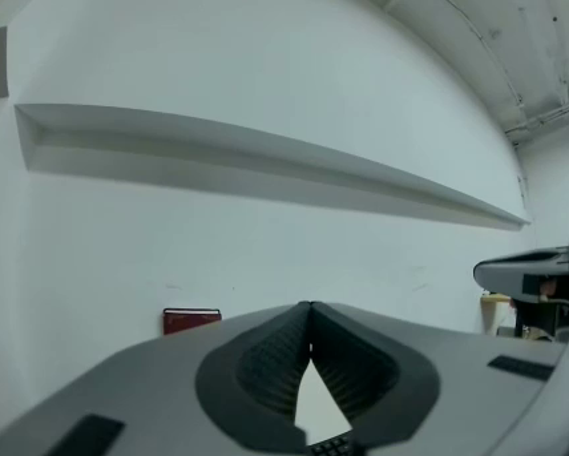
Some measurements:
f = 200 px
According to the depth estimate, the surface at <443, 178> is 78 cm from the camera.
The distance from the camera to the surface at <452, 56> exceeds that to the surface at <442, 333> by 107 cm.
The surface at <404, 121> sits 72 cm from the camera.
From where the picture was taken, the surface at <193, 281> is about 56 cm away.
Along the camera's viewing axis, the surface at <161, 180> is 54 cm out.
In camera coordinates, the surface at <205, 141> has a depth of 55 cm.
